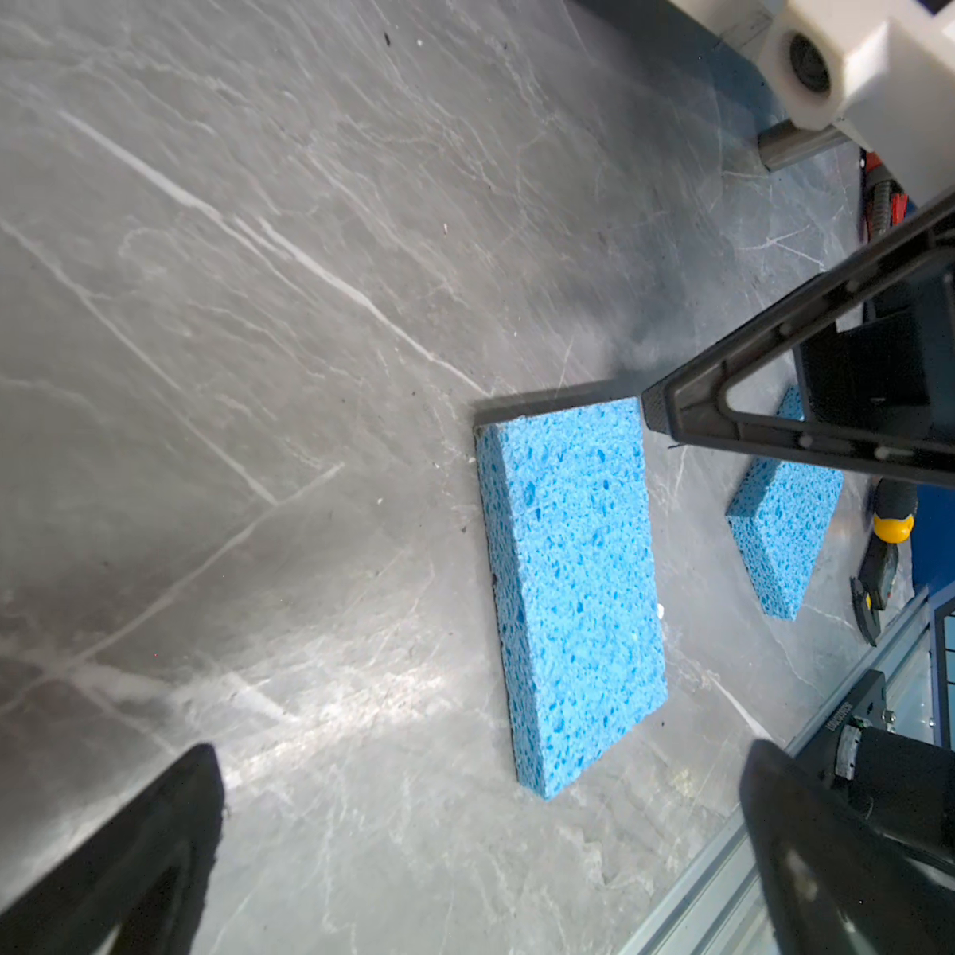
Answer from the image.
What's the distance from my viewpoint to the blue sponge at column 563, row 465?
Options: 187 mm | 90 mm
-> 187 mm
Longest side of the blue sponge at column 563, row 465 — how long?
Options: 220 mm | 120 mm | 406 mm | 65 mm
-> 120 mm
